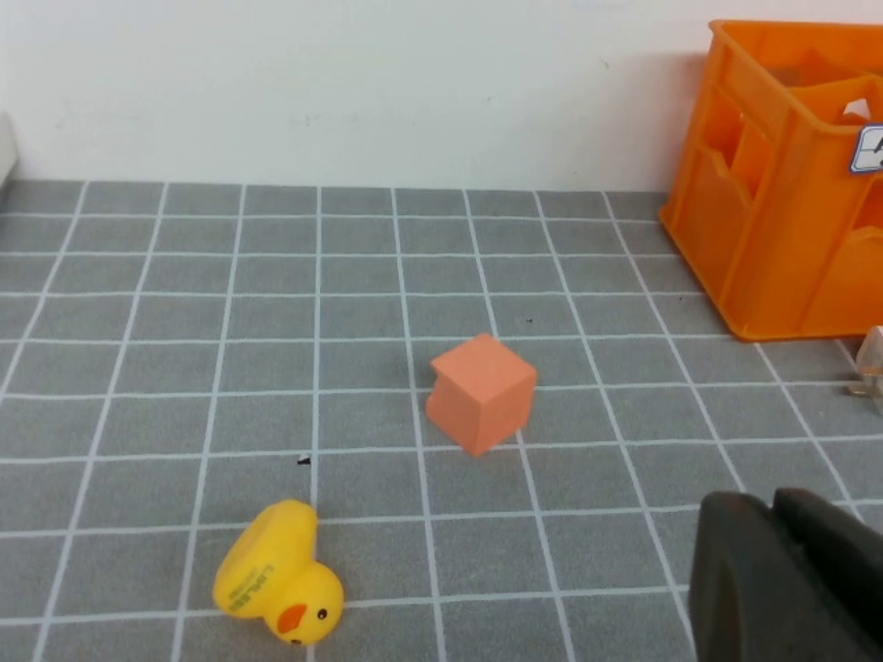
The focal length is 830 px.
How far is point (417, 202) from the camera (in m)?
0.572
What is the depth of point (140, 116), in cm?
53.9
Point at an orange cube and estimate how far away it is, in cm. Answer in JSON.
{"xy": [479, 400], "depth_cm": 37.2}
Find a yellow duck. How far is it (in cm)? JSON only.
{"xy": [268, 578], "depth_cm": 29.6}
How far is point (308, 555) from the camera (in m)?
0.312
